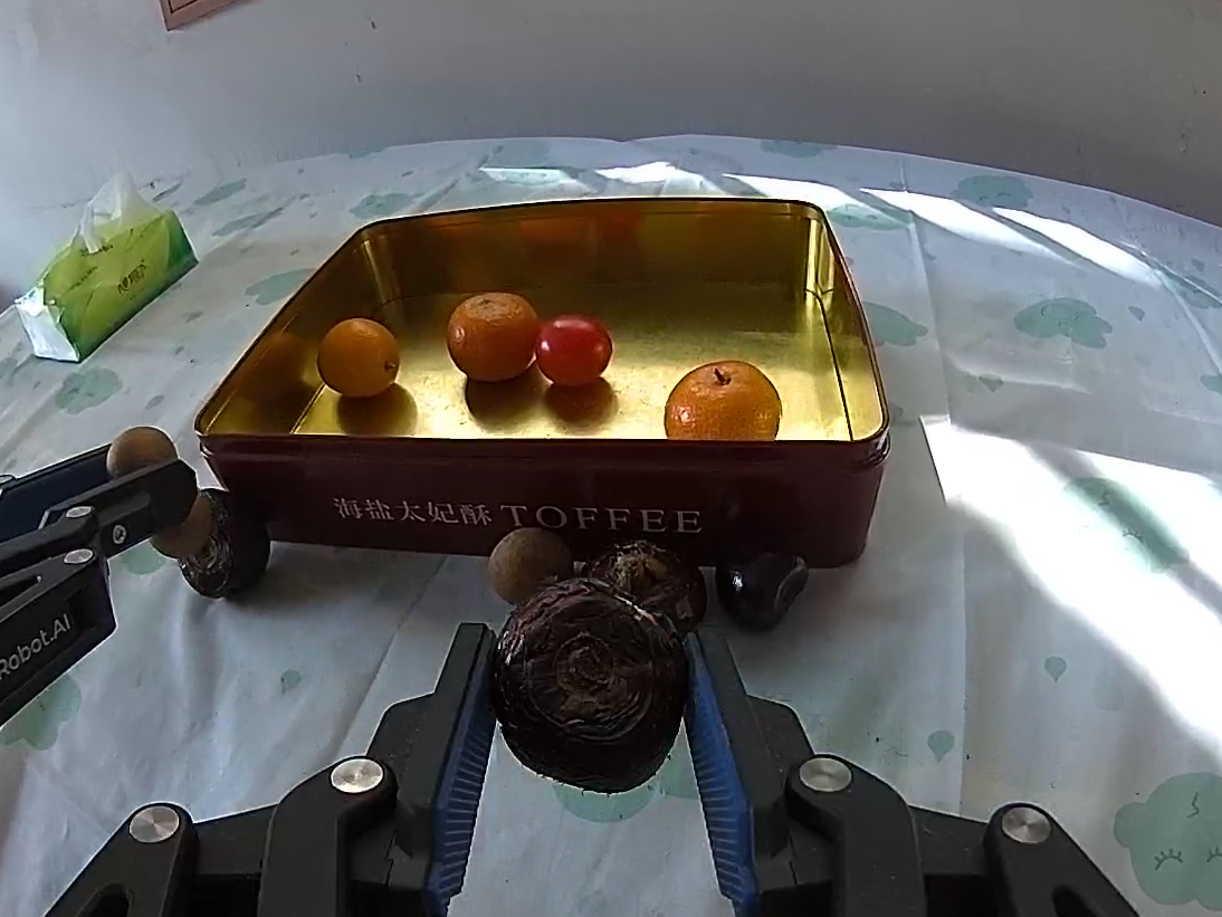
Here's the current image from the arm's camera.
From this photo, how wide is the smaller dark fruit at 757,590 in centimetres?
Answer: 2.4
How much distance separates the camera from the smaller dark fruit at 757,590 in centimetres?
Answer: 18.6
